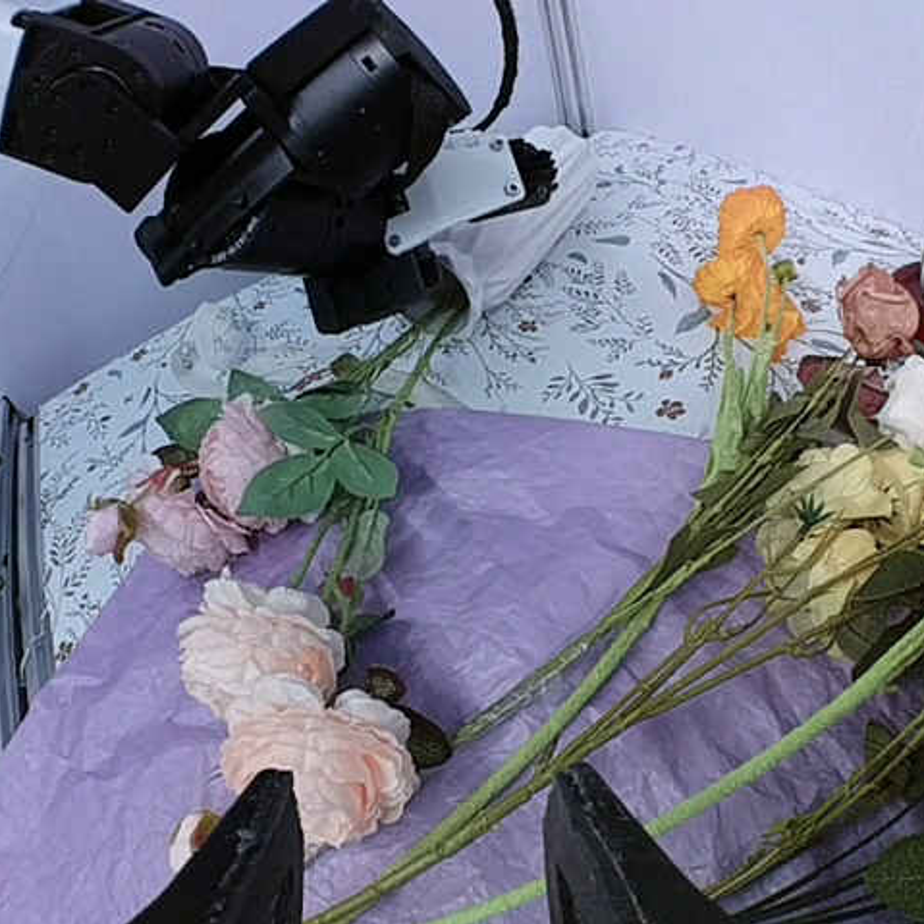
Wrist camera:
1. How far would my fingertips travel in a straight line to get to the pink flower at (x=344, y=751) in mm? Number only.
127
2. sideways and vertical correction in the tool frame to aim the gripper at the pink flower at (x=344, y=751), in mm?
left by 25; down by 91
